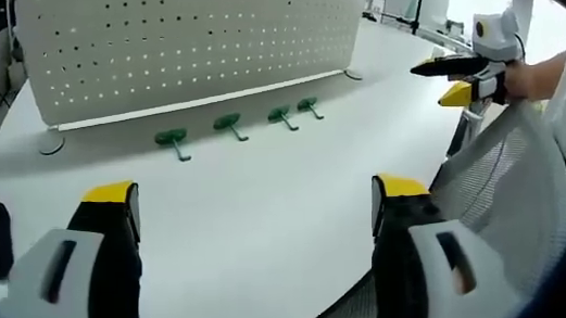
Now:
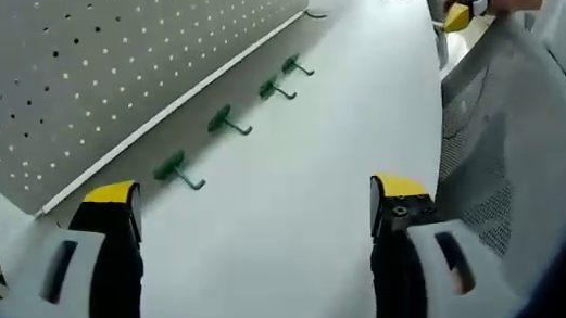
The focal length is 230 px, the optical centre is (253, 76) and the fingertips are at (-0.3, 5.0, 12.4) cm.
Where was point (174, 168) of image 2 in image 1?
[173, 140]
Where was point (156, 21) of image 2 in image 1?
[206, 31]
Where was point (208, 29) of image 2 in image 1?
[246, 53]
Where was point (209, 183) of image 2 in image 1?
[194, 160]
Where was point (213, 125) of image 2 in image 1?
[219, 124]
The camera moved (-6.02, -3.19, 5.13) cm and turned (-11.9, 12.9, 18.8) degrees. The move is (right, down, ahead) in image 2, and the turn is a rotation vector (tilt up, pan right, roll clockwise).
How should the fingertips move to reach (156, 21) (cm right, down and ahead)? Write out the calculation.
Match in image 1: (206, 31)
Lens distortion: too large to triangulate
Estimated depth ≈ 25.0 cm
Right of the camera ≈ -11.5 cm
Down from the camera ≈ -6.6 cm
Offset = (right, down, depth) − fingertips = (-11.5, -6.6, 25.0) − (-0.3, 5.0, 12.4) = (-11.2, -11.6, 12.6) cm
Would closing now pinch that exact spot? no
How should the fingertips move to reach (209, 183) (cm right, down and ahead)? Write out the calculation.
Match in image 1: (194, 160)
Lens distortion: small
Corrected for the turn = (194, 160) rotated by (11.9, -12.9, -18.8) degrees = (165, 136)
Parallax in y = 136 − 183 = -47 px
Pixels from centre = 136 − 76 = 60 px
Depth = (focal length × move down − pixels from centre × move ahead) ÷ parallax = (230 × (-3.19) − 60 × 5.13) ÷ (-47) = (-733.7 − 307.8) ÷ (-47) = -1041.5 ÷ (-47) = 22.2 cm
Right of the camera ≈ -4.7 cm
Down from the camera ≈ 11.4 cm
Offset = (right, down, depth) − fingertips = (-4.7, 11.4, 22.2) − (-0.3, 5.0, 12.4) = (-4.4, 6.4, 9.8) cm
Would closing now pinch that exact spot? no
